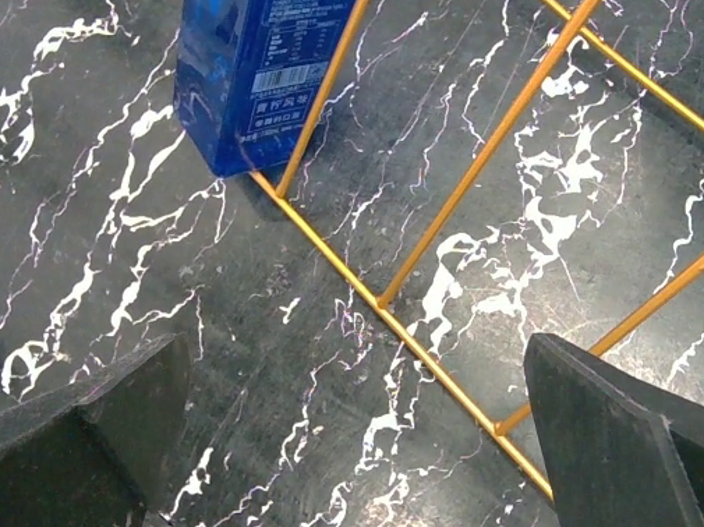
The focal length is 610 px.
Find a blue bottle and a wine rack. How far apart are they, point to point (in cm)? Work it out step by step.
Blue bottle: pixel (266, 38), depth ≈ 25.8 cm
Wine rack: pixel (434, 226), depth ≈ 26.8 cm
Gap in the image plane ≈ 10.8 cm
Depth gap = 26.8 − 25.8 = 1.0 cm
Distance = √(gap in the image plane² + depth gap²) = √(10.8² + 1.0²) = 10.8 cm
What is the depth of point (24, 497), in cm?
7.6
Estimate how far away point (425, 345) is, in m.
0.32
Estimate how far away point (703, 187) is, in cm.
30.9
